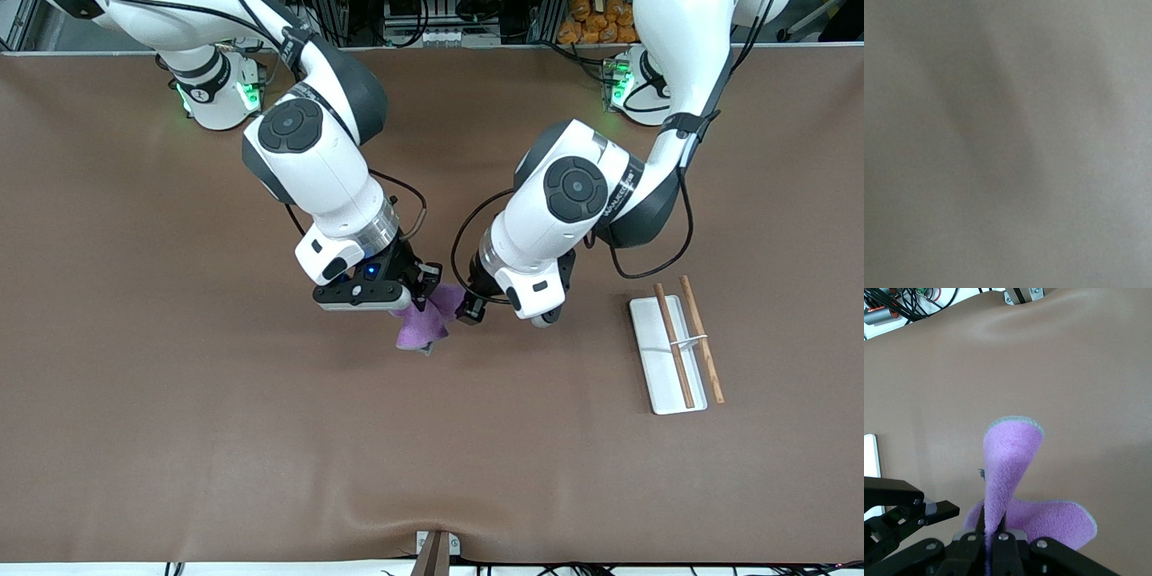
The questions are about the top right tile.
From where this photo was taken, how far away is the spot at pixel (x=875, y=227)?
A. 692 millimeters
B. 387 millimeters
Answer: B. 387 millimeters
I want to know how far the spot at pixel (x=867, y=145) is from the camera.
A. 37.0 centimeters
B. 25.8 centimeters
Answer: A. 37.0 centimeters
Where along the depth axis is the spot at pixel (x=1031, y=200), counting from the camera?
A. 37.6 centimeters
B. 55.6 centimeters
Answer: A. 37.6 centimeters
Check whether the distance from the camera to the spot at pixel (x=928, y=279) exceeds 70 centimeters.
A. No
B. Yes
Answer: A. No
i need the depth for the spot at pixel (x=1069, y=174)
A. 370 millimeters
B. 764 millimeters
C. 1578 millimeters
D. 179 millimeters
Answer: A. 370 millimeters
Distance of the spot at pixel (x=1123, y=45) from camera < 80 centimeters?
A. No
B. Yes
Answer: B. Yes
